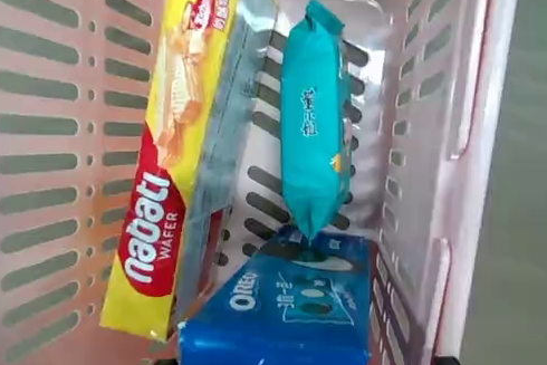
Question: Someone told to hand over the right one of the yellow packet at (168, 219) and the slim teal packet at (314, 79), as seen in this photo, gives the yellow packet at (168, 219). Was that wrong?
Answer: Yes.

Question: Turn the photo upside down with a half-turn. Is the yellow packet at (168, 219) then to the left or right of the slim teal packet at (314, 79)?
Answer: Right.

